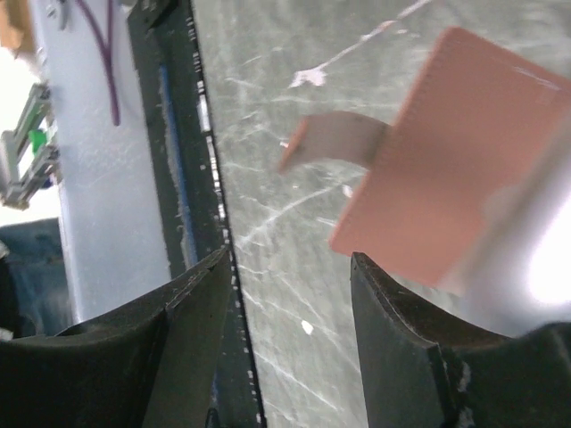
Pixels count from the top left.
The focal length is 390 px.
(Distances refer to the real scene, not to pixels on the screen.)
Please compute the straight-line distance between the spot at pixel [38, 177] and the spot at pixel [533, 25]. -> 36.3 in
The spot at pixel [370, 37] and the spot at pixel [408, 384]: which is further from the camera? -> the spot at pixel [370, 37]
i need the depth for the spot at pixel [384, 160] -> 6.1 in
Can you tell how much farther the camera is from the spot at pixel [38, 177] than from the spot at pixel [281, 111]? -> 21.7 in
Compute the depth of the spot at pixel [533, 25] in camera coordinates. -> 6.4 in
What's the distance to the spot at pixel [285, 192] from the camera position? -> 11.4 in
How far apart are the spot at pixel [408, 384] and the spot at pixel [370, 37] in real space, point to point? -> 8.3 in
